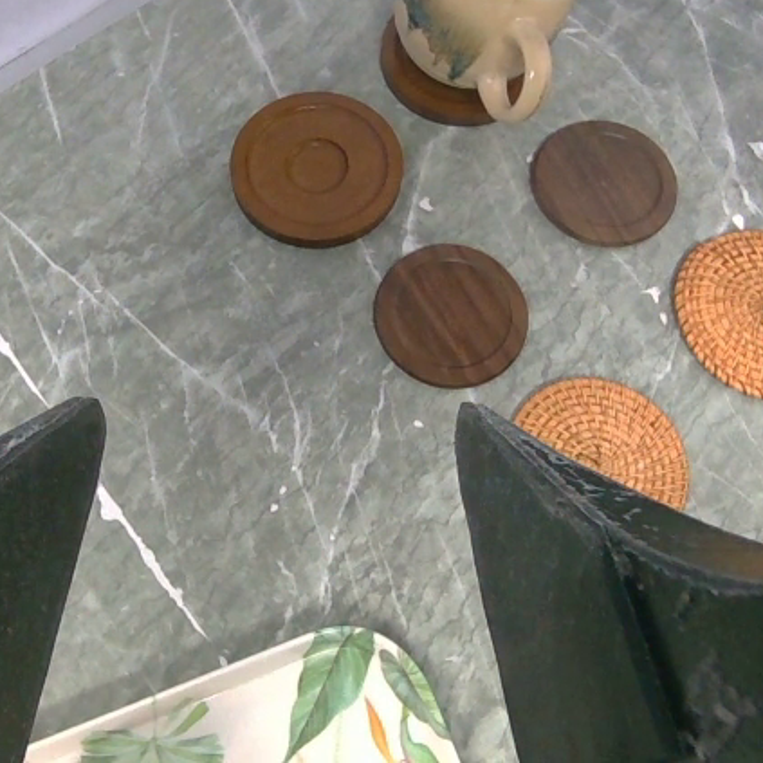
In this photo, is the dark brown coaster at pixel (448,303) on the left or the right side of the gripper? right
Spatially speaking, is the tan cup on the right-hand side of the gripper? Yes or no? yes
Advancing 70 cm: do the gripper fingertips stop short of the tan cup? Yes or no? no
